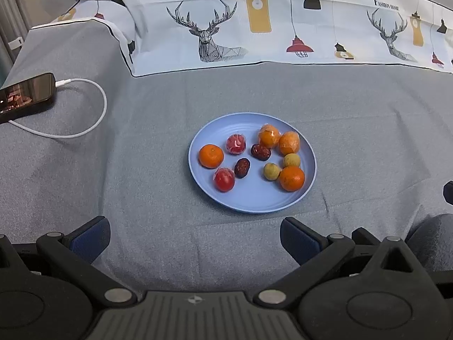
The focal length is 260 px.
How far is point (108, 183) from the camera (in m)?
0.400
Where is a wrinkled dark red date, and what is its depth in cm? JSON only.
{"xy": [242, 166], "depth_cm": 39.0}
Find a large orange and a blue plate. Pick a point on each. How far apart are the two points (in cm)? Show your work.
Large orange: at (289, 142), depth ≈ 40.3 cm
Blue plate: at (254, 194), depth ≈ 37.7 cm
Difference in the image plane ≈ 10.2 cm
Depth difference = 40.3 - 37.7 = 2.6 cm
Distance = sqrt(difference in the image plane^2 + depth difference^2) = sqrt(10.2^2 + 2.6^2) = 10.5 cm
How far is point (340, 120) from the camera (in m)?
0.471
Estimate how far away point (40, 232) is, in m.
0.223
